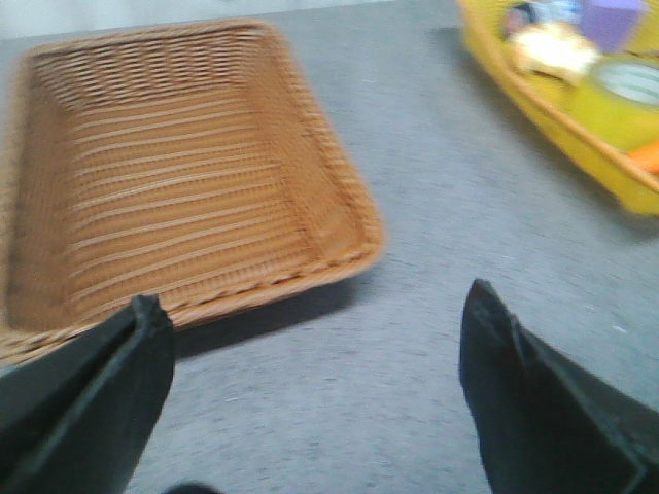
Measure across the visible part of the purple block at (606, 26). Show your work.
Real size ≈ 6.4 cm
Edges: (580, 26), (635, 26)
Apparent size = 635 - 580 = 55 px
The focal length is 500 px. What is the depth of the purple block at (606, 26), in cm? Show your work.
Distance = focal length * real size / apparent size = 500 * 6.4 / 55 = 58.2 cm
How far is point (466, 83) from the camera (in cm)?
58.2
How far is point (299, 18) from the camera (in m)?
0.681
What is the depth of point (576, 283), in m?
0.391
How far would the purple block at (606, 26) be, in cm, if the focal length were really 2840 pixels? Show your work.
Distance = focal length * real size / apparent size = 2840 * 6.4 / 55 = 330.5 cm
